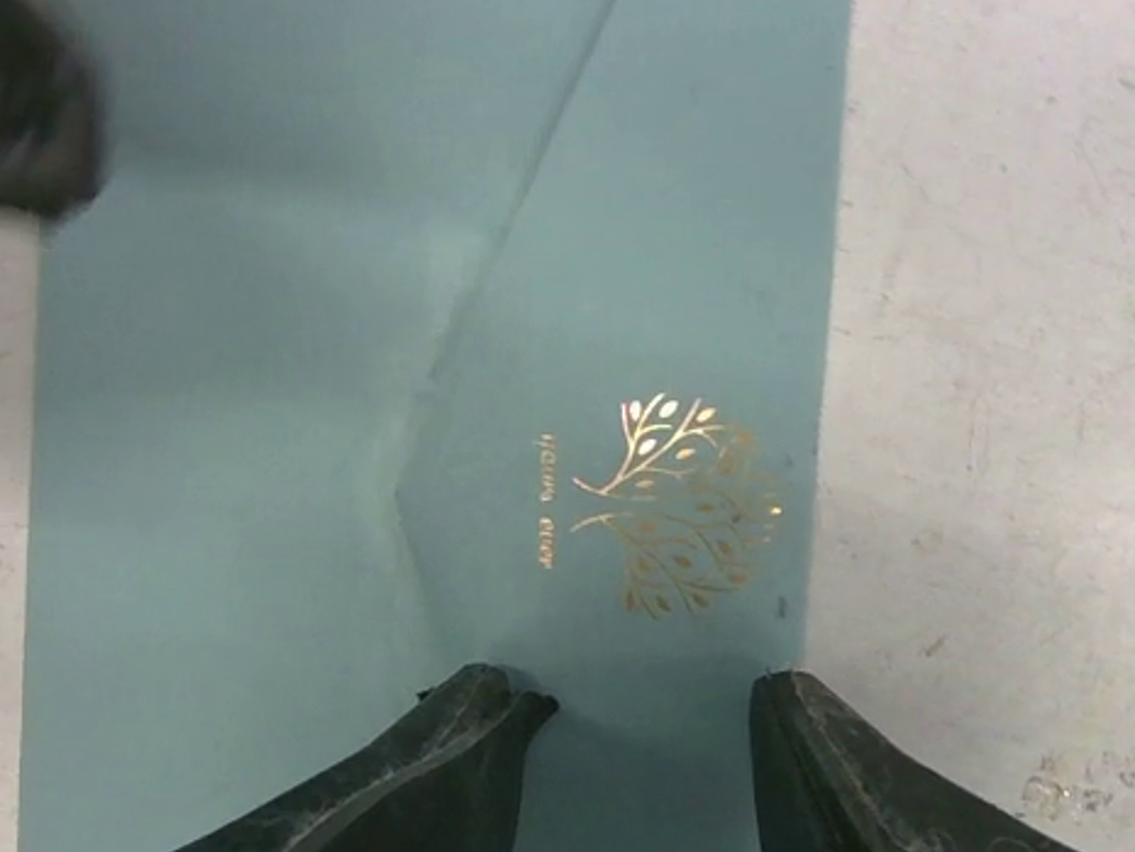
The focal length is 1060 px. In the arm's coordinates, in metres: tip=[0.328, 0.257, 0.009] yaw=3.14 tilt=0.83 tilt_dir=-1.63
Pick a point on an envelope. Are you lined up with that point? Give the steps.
Envelope: pixel (438, 277)
Spot straight below the gripper: (633, 686)
Offset right in the image ≈ -0.028 m
Offset up in the image ≈ 0.058 m
Image right, in the arm's axes = (cos(yaw), sin(yaw)) = (cos(3.14), sin(3.14)) = (-1.000, 0.002)
Image up, in the arm's axes = (-sin(yaw), cos(yaw)) = (-0.002, -1.000)
Move = offset right × image right + offset up × image up = -0.028 × (-1.000, 0.002) + 0.058 × (-0.002, -1.000) = (0.028, -0.058) m
Target = tip + move = (0.328, 0.257) + (0.028, -0.058) = (0.356, 0.199) m
Distance to move = √(0.028² + (-0.058)²) = 0.064 m
Lined up (within 0.02 m)? 0.064 ≥ 0.02, so no
